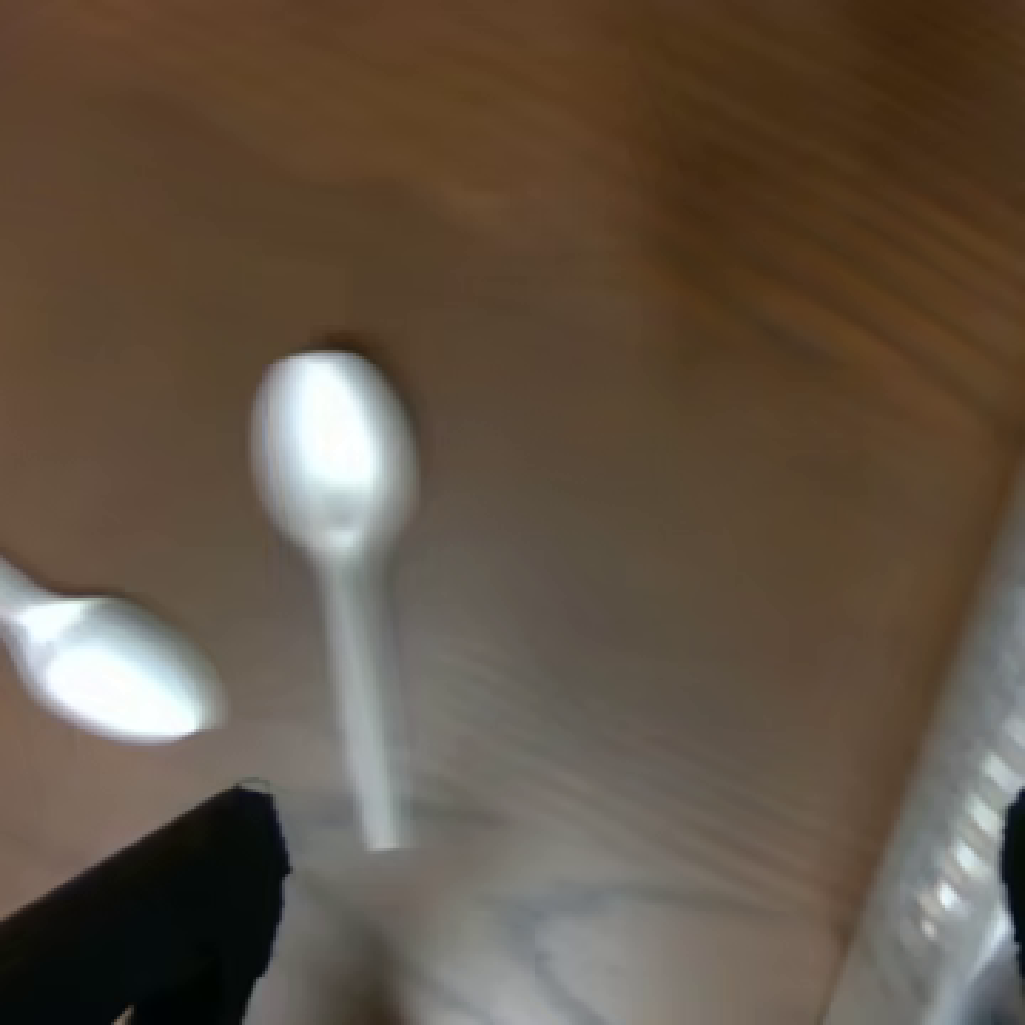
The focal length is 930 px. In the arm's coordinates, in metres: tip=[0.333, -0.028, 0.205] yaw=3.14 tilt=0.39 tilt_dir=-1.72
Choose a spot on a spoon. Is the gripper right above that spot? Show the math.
Spoon: pixel (118, 673)
Going straight down, the gripper lands at: (591, 570)
Gap right in the picture ≈ -0.157 m
Gap up in the picture ≈ -0.035 m
Picture right, in the arm's axes = (cos(yaw), sin(yaw)) = (cos(3.14), sin(3.14)) = (-1.000, 0.002)
Picture up, in the arm's axes = (-sin(yaw), cos(yaw)) = (-0.002, -1.000)
Move = gap right × picture right + gap up × picture up = -0.157 × (-1.000, 0.002) + (-0.035) × (-0.002, -1.000) = (0.157, 0.035) m
Target = tip + move = (0.333, -0.028) + (0.157, 0.035) = (0.490, 0.007) m
Distance to move = √(0.157² + 0.035²) = 0.161 m
Lined up (within 0.02 m)? 0.161 ≥ 0.02, so no
